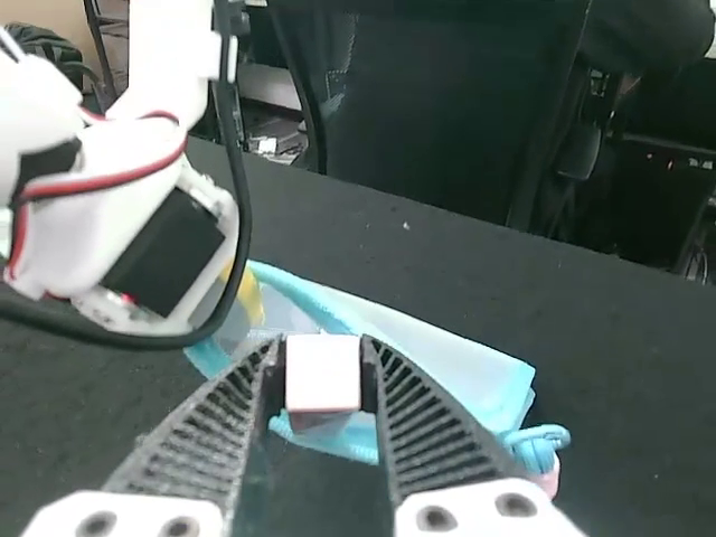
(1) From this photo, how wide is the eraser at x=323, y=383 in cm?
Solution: 1.7 centimetres
